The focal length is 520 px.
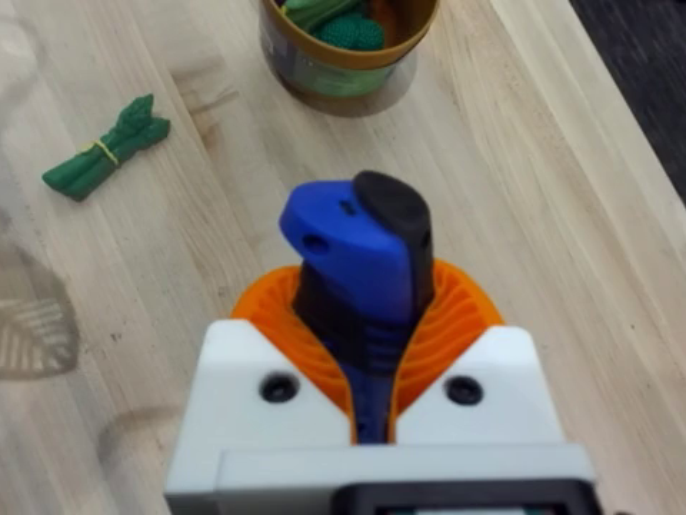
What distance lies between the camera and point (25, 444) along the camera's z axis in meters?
0.372

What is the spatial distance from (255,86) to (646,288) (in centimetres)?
40.8

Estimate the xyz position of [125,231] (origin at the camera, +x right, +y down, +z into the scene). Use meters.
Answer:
(-0.169, -0.021, 0.411)

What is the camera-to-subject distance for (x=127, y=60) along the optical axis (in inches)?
17.26

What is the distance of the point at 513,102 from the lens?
0.503 m

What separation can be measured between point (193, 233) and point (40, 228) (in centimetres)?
11.1

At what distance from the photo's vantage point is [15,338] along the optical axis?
1.257 feet

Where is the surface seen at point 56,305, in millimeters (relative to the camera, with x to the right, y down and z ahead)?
(-212, 35, 392)

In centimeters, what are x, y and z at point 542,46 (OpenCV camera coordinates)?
(20.3, -21.5, 52.3)

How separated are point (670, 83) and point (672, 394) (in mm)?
1639

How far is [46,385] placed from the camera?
0.381m

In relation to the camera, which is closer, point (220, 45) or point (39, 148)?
point (39, 148)

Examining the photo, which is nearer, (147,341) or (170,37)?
(147,341)

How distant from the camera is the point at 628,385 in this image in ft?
1.531

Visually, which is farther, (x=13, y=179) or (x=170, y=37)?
(x=170, y=37)

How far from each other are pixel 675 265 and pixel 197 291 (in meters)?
0.447

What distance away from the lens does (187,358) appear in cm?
40.2

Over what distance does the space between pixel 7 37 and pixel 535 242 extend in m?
0.478

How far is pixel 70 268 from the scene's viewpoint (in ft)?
1.310

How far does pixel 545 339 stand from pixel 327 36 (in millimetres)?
318

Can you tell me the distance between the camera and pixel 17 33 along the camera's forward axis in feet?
1.399

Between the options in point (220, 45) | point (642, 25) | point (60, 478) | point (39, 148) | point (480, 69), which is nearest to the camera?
point (60, 478)

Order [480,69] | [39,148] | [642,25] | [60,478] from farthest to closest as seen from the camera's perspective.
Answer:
[642,25]
[480,69]
[39,148]
[60,478]
